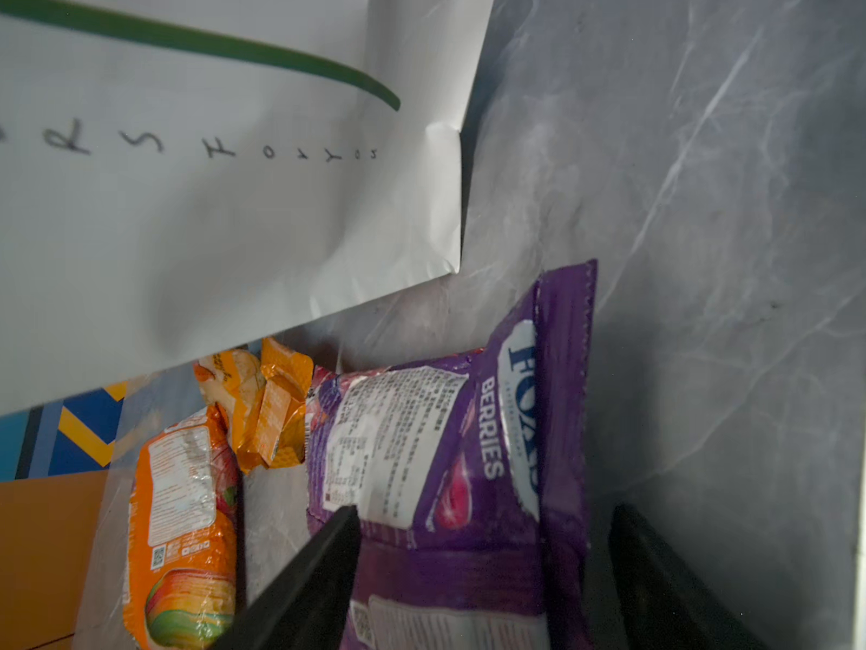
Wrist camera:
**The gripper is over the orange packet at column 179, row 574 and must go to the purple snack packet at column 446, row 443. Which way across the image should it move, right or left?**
right

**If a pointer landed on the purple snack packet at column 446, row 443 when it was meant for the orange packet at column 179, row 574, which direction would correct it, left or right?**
left

